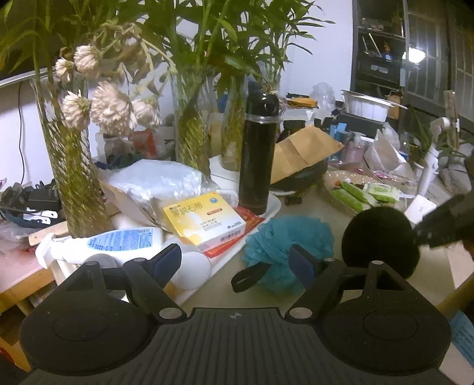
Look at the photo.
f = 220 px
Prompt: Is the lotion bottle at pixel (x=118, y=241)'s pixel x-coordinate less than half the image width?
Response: yes

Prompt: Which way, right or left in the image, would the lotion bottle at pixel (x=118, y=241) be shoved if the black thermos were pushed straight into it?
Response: left

